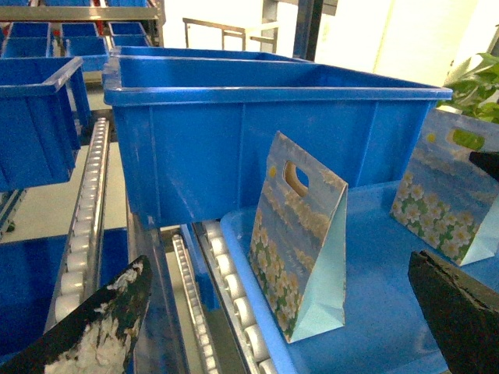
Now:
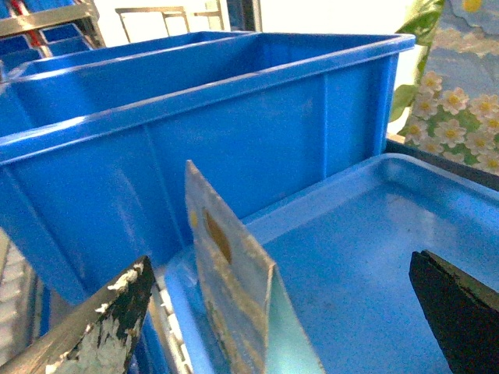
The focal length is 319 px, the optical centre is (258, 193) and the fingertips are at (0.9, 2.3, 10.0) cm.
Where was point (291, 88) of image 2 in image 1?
[349, 105]
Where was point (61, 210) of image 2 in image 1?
[168, 149]
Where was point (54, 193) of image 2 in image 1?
[170, 135]
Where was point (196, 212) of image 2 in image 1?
[277, 166]
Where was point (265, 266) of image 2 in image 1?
[340, 186]
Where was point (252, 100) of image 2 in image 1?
[318, 107]
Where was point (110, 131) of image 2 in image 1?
[222, 101]
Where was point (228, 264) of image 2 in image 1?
[301, 197]
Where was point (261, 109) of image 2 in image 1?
[323, 115]
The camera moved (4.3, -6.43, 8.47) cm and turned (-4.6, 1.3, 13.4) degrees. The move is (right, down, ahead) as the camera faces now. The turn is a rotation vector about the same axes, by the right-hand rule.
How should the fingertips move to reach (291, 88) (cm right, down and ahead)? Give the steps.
Match in image 1: (349, 105)
Lens distortion: small
Without the rotation = (349, 105) rotated by (4.6, -1.3, -13.4) degrees = (317, 59)
Shift in y = 59 - 88 = -29 px
Pixels from centre = 59 - 193 = -134 px
Depth = (focal length · move down - pixels from centre · move ahead) / shift = (319 · (-6.43) - (-134) · 8.47) / (-29) = (-2051.17 - (-1134.98)) / (-29) = -916.19 / (-29) = 31.6 cm
Right of the camera ≈ 3.3 cm
Down from the camera ≈ -10.6 cm
From the fingertips = (right, down, depth) - fingertips = (3.3, -10.6, 31.6) - (0.9, 2.3, 10.0) = (2.4, -12.9, 21.6) cm
Between the fingers? no
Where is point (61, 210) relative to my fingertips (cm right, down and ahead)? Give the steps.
Match in image 1: (168, 149)
Lens distortion: small
Without the rotation = (168, 149) rotated by (4.6, -1.3, -13.4) degrees = (148, 146)
Shift in x = 148 - 61 = 87 px
Pixels from centre = 148 - 258 = -110 px
Depth = (focal length · move right - pixels from centre · move ahead) / shift = (319 · 4.3 - (-110) · 8.47) / 87 = (1371.7 - (-931.7)) / 87 = 2303.4 / 87 = 26.5 cm
Right of the camera ≈ -16.7 cm
Down from the camera ≈ 1.4 cm
From the fingertips = (right, down, depth) - fingertips = (-16.7, 1.4, 26.5) - (0.9, 2.3, 10.0) = (-17.6, -0.9, 16.5) cm
Between the fingers? no
